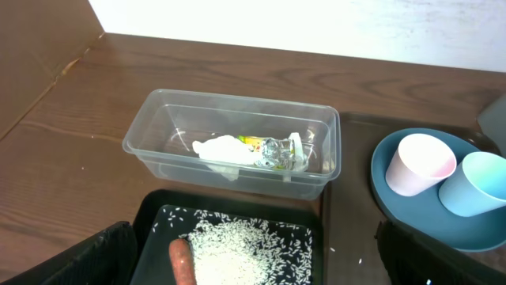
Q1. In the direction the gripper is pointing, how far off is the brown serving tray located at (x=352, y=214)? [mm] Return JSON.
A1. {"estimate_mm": 242}

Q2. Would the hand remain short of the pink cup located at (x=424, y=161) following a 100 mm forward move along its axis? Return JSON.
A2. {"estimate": true}

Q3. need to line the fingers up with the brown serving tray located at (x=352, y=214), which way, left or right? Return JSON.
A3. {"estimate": "right"}

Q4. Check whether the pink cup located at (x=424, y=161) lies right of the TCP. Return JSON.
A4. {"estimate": true}

